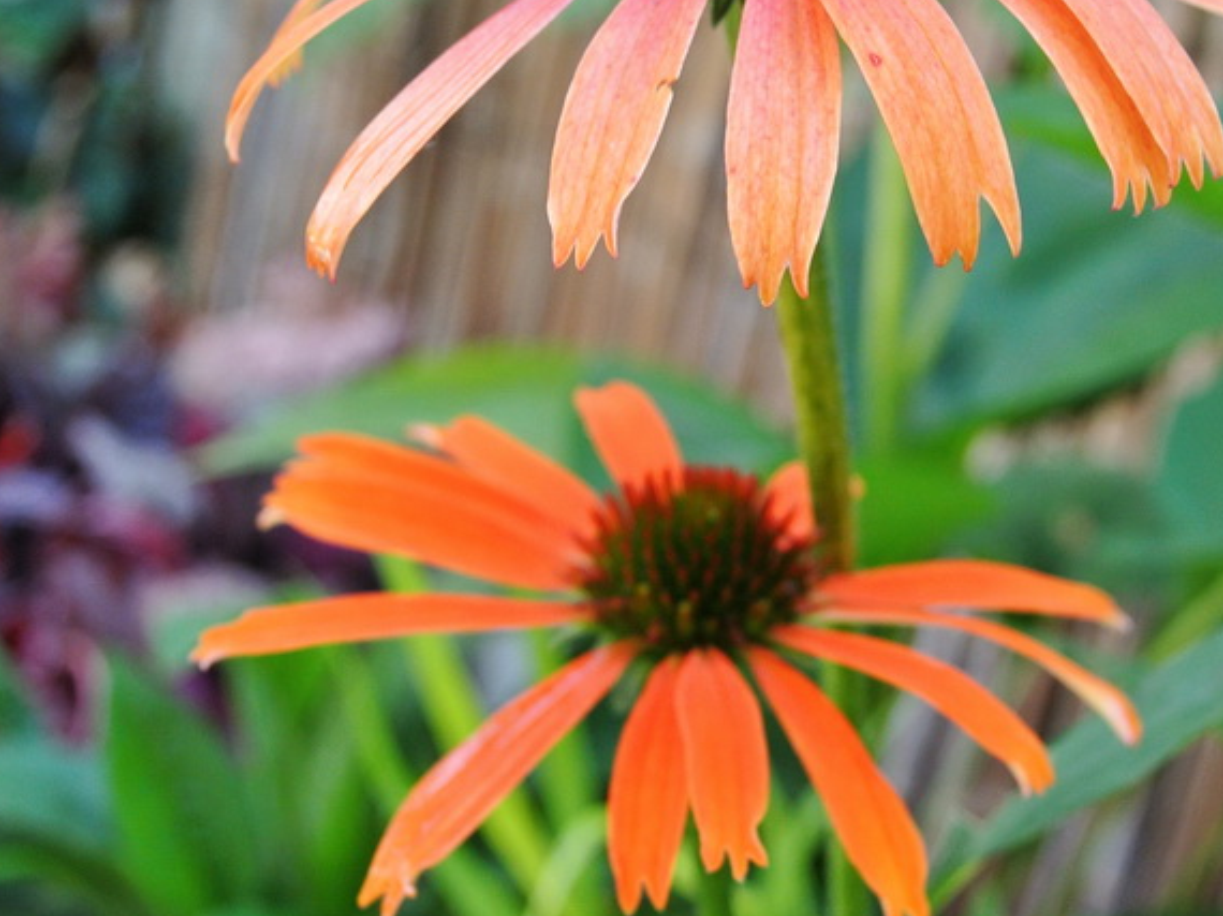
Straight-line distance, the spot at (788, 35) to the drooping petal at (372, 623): 0.067 metres.
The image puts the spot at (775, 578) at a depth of 0.252 metres.
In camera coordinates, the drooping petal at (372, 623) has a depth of 0.234 metres.
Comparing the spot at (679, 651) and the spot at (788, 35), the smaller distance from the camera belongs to the spot at (788, 35).
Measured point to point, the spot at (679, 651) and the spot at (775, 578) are 0.013 metres apart.
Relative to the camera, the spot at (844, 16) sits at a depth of 0.202 metres.
